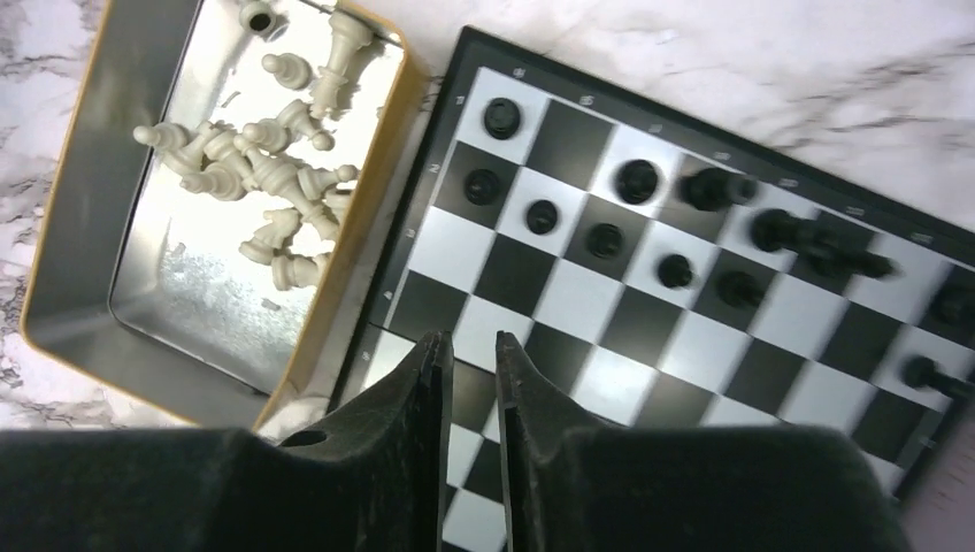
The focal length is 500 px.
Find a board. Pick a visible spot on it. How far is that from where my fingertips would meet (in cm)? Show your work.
Where the fingertips would meet: pixel (472, 342), depth ≈ 14.9 cm
Board: pixel (776, 345), depth ≈ 22.9 cm
Ahead = object depth − fingertip depth = 22.9 − 14.9 = 8.0 cm
Right of the fingertips ≈ 13.7 cm
Down from the fingertips ≈ 1.2 cm
Total distance = √(ahead² + right² + down²) = √(8.0² + 13.7² + 1.2²) = 15.9 cm
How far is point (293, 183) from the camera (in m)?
0.23
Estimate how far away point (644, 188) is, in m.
0.22
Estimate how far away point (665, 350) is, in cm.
23.3
